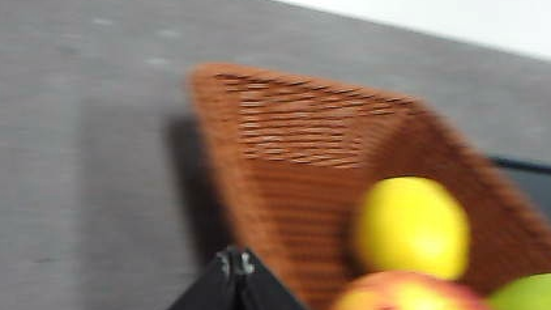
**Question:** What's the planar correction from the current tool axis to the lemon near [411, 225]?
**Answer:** It's 0.090 m right and 0.073 m down.

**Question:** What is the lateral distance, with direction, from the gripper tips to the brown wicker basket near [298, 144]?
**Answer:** It comes to 0.044 m right.

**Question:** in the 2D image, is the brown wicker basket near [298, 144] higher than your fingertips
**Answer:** Yes.

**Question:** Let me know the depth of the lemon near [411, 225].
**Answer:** It's about 0.306 m away.

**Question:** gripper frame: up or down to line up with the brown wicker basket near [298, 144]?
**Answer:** Move down.

